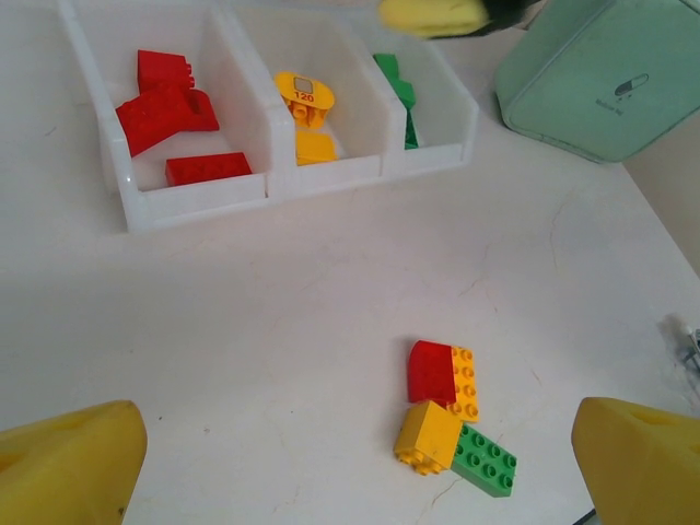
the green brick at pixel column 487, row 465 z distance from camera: 13.0 in
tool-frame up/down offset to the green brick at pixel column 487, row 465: 8.3 in down
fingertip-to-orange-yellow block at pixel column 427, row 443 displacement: 2.0 in to the right, 7.0 in down, 5.9 in forward
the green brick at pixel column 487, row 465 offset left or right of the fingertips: 4.0 in to the right
